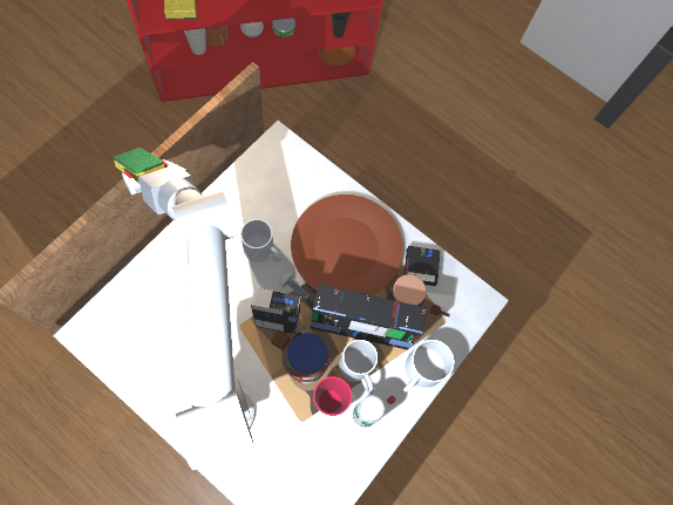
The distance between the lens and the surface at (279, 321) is 1.3 meters.
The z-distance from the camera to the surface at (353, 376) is 1.3 meters.
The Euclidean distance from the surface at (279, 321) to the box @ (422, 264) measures 0.4 meters.
